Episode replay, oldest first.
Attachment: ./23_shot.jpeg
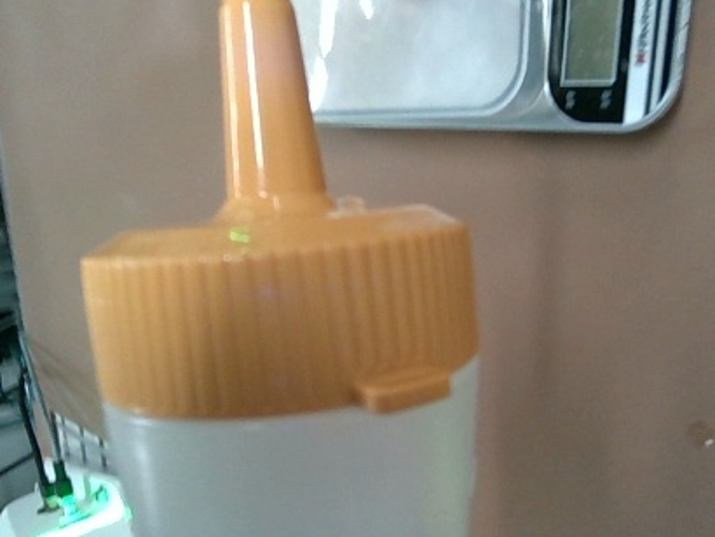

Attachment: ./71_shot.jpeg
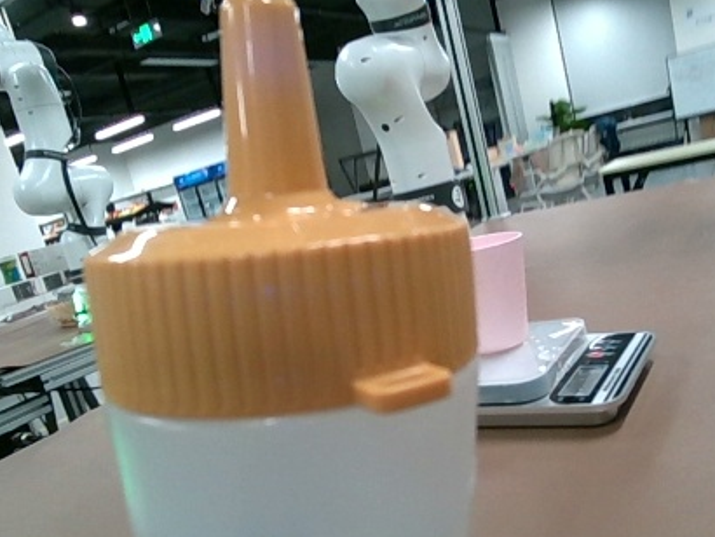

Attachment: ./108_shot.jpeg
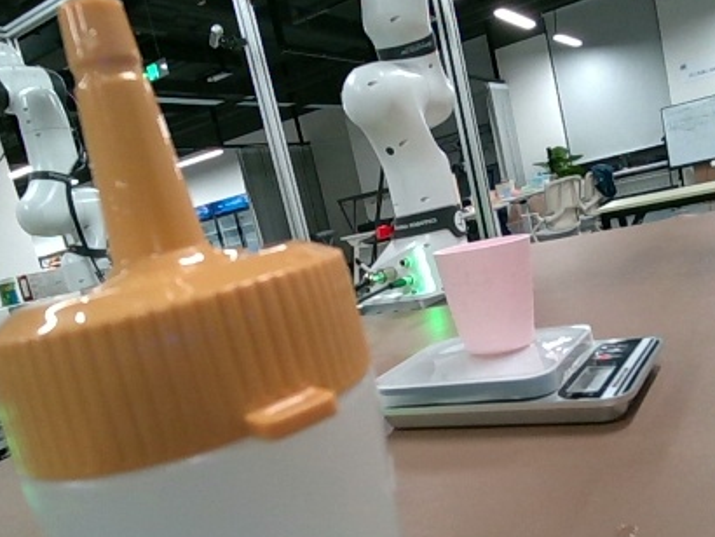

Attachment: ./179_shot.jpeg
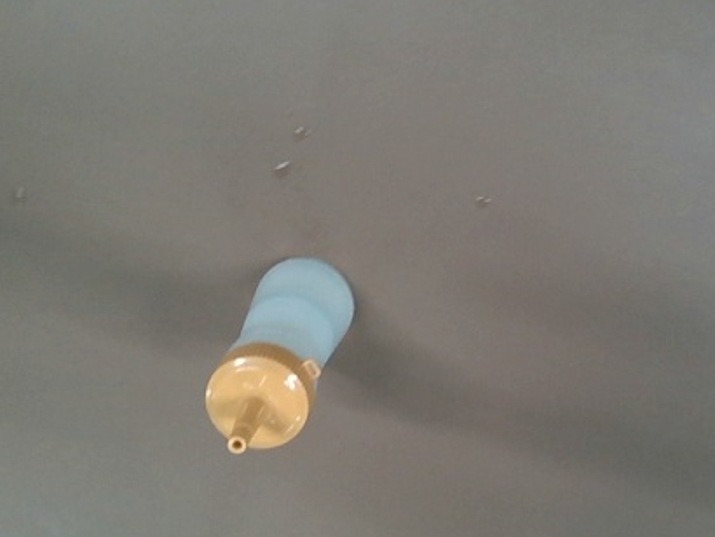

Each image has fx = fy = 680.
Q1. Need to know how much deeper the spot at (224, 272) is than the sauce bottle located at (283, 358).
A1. around 155 mm

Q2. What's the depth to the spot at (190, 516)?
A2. around 558 mm

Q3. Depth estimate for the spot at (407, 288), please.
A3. around 483 mm

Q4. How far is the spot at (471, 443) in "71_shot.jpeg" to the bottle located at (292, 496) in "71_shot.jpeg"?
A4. around 29 mm

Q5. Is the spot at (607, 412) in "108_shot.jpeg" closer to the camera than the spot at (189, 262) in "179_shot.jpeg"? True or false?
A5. true

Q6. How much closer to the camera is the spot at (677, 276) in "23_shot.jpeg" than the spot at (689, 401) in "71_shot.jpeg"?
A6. 158 mm

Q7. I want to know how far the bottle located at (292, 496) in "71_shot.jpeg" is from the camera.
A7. around 86 mm

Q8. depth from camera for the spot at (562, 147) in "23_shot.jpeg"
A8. around 292 mm

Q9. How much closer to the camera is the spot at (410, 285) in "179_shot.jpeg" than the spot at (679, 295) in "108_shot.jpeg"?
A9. 252 mm

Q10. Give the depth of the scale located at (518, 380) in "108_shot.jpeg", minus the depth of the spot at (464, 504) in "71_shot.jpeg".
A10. 340 mm

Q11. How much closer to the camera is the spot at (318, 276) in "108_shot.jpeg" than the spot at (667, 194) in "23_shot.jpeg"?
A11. 171 mm

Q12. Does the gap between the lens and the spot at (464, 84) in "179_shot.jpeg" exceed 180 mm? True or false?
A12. true

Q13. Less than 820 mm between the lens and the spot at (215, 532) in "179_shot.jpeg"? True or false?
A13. true

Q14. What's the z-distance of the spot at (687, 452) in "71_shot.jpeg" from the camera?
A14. around 361 mm

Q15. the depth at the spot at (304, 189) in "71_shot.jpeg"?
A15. around 99 mm

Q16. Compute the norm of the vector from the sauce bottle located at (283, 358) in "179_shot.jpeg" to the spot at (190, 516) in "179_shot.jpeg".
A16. around 289 mm

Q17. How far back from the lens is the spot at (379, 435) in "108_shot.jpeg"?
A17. around 102 mm

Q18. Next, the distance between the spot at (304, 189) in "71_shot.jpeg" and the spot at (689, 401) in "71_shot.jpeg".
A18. around 406 mm

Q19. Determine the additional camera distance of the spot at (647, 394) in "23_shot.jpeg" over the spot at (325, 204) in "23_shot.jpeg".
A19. around 176 mm

